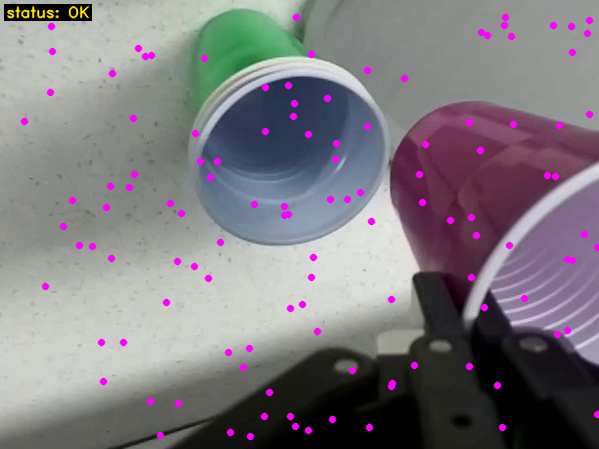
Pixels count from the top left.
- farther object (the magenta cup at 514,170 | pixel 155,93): pixel 155,93
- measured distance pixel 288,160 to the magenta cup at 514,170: 9 in
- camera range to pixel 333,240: 20 in
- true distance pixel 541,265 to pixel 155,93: 11 in
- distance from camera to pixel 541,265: 9 in
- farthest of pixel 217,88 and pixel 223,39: pixel 223,39
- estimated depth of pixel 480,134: 7 in
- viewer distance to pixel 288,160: 15 in
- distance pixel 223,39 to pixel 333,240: 8 in
